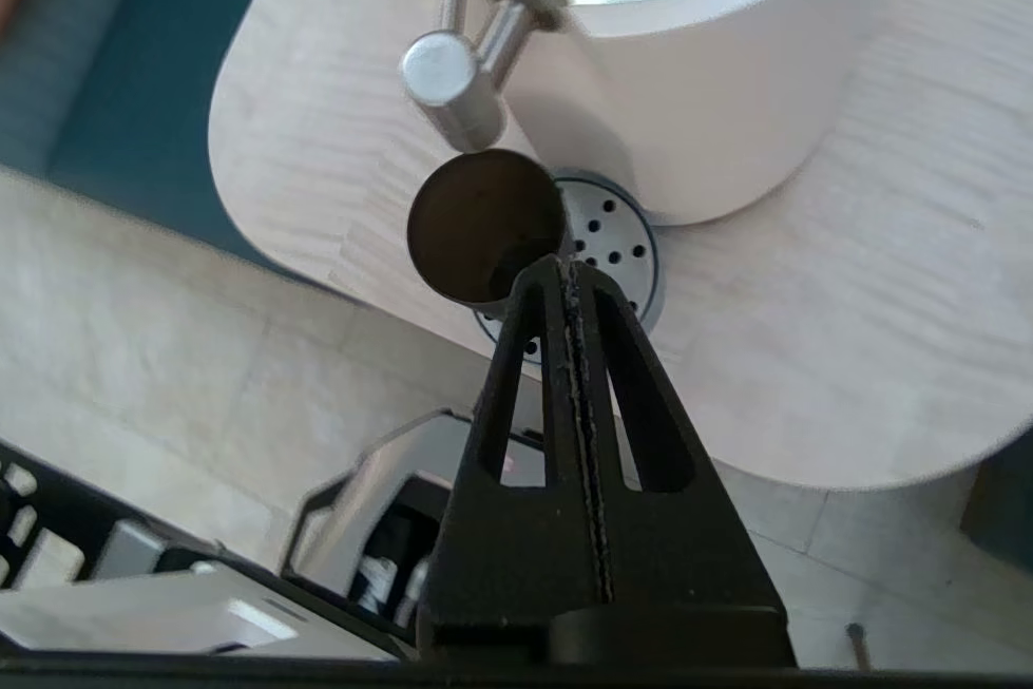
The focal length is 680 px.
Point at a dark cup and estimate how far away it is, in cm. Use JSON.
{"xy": [485, 215], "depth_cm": 32.2}
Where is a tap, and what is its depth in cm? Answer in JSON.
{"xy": [453, 70], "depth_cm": 21.3}
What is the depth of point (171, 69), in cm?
100.1
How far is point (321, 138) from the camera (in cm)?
54.7
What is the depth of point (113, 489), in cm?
151.0
